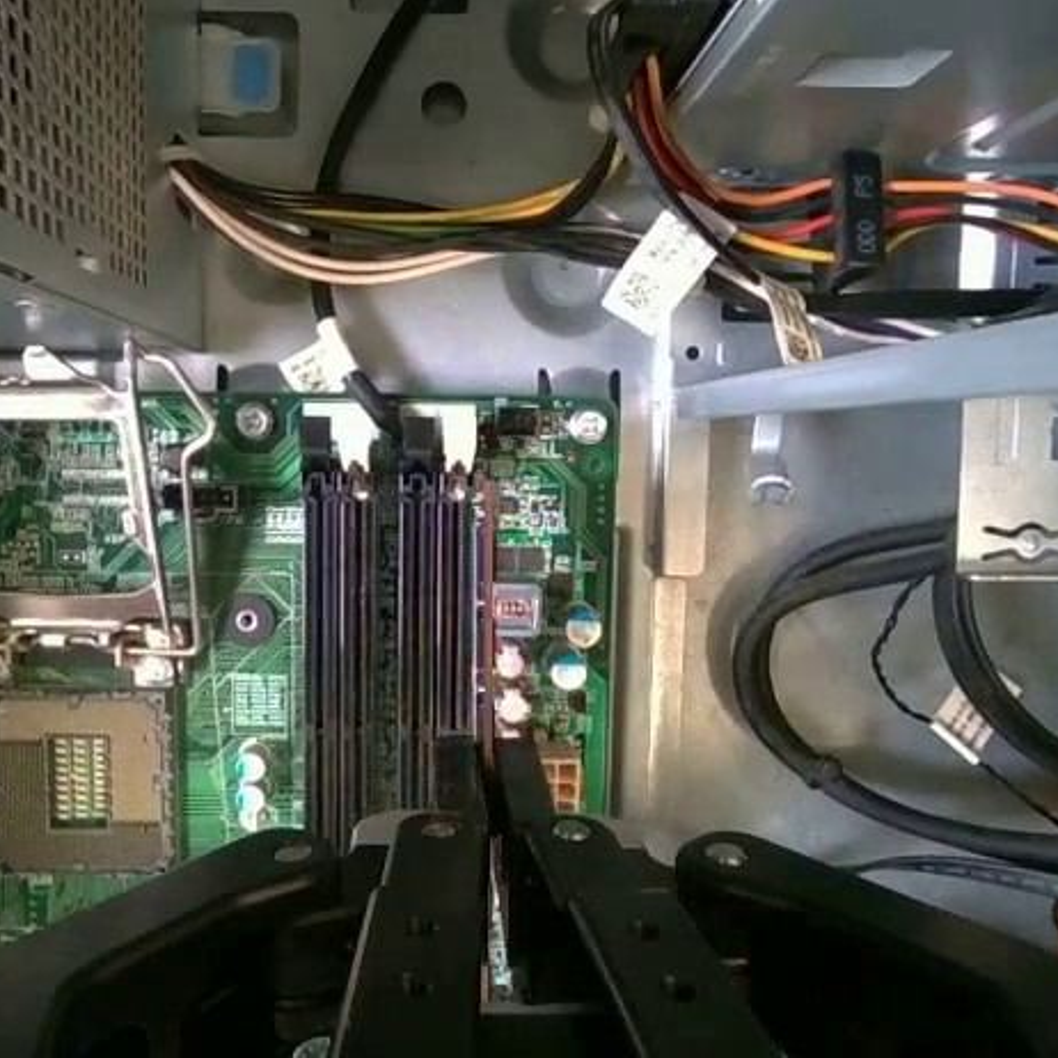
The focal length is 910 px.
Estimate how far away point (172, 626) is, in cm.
19.3
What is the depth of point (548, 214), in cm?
19.0
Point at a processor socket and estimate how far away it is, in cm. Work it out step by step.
Location: (67, 772)
Opposite edges: (79, 697), (83, 869)
Size in the image = √((83 − 79)² + (869 − 697)²) = 172 px
Physical size ≈ 3.9 cm
Distance from the camera = focal length × physical size / size in the image = 910 × 3.9 / 172 = 20.6 cm
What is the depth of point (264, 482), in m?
0.195
